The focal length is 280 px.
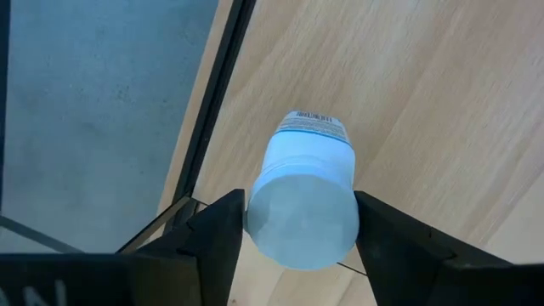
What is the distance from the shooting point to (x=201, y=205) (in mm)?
212

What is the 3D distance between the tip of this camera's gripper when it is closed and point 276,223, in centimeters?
2.4

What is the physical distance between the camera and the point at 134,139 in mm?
999

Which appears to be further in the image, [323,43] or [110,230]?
[110,230]

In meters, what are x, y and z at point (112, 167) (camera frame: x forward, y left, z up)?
(1.046, 0.619, -0.046)

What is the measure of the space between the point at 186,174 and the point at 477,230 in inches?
8.23

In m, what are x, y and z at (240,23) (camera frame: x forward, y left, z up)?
(0.175, 0.021, 0.084)

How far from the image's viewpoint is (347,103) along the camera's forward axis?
175 millimetres

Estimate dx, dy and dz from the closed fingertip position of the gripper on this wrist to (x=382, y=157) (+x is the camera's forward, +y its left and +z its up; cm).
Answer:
(7.0, -6.1, 1.8)

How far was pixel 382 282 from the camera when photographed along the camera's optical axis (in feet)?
0.258

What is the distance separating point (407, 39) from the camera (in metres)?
0.160

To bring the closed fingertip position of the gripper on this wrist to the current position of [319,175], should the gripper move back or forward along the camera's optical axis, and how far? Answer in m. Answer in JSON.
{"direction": "back", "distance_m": 0.025}

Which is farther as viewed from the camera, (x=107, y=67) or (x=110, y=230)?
(x=110, y=230)

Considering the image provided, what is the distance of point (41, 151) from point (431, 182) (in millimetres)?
1369

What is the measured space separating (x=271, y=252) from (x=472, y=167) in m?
0.151

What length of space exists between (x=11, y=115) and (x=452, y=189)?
145.7 centimetres

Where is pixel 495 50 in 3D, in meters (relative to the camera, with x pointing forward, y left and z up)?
(0.154, -0.126, 0.060)

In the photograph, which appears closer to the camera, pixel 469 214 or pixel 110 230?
pixel 469 214

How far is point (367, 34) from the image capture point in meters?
0.163

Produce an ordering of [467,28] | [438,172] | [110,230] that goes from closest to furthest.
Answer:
[467,28]
[438,172]
[110,230]

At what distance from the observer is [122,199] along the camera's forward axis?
1.075m

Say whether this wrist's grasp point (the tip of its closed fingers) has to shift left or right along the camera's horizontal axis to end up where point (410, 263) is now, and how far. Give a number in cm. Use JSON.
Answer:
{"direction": "right", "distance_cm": 2.2}

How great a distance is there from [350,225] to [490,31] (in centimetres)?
14.9

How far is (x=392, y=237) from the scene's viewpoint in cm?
7.2

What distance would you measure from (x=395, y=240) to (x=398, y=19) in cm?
14.0

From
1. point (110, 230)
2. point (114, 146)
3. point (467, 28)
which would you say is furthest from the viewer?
point (110, 230)

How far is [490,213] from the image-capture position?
0.576 ft
